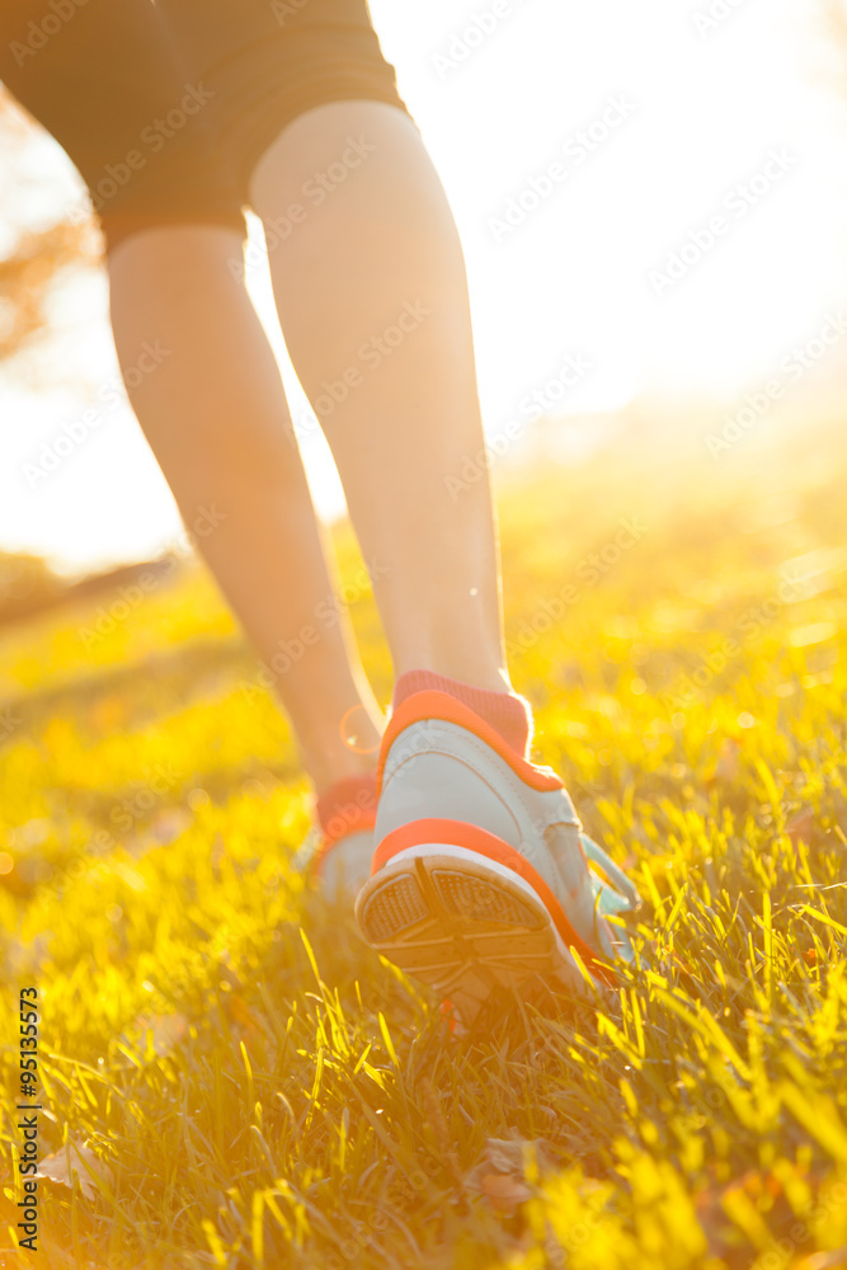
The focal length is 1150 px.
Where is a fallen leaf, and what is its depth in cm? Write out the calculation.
Pixel: (509, 1171)
Opposite edges: (478, 1194), (546, 1141)
Size in the image = sqrt((546 - 478)^2 + (1194 - 1141)^2) = 86 px
Physical size: about 3.5 cm
Depth = focal length * physical size / size in the image = 1150 * 3.5 / 86 = 46.8 cm
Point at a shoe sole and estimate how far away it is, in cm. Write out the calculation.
Pixel: (465, 927)
Opposite edges: (366, 884), (589, 981)
Size in the image = sqrt((589 - 366)^2 + (981 - 884)^2) = 243 px
Physical size: about 10.9 cm
Depth = focal length * physical size / size in the image = 1150 * 10.9 / 243 = 51.6 cm
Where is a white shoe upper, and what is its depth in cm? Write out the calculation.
Pixel: (504, 814)
Opposite edges: (395, 738), (629, 908)
Size in the image = sqrt((629 - 395)^2 + (908 - 738)^2) = 289 px
Physical size: about 14.0 cm
Depth = focal length * physical size / size in the image = 1150 * 14.0 / 289 = 55.7 cm
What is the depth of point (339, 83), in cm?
58.5
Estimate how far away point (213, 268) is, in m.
0.741
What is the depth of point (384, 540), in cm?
57.4
